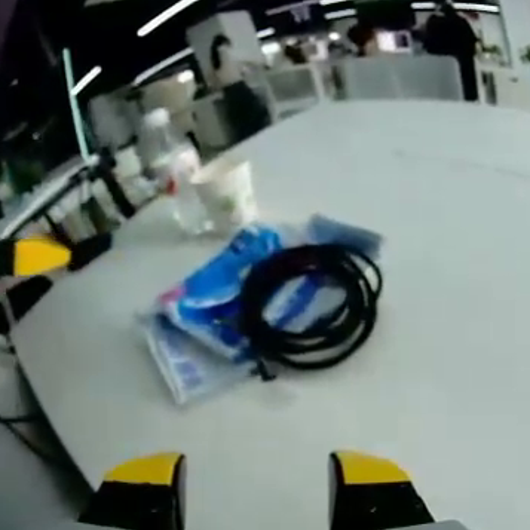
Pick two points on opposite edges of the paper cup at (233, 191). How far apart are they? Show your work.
True size ≈ 6.1 cm
Endpoints: (204, 206), (252, 182)
Size in the image = √((252 - 204)² + (206 - 182)²) = 54 px
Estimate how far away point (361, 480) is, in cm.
8.3
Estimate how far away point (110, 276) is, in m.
0.42
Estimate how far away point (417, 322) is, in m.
0.20
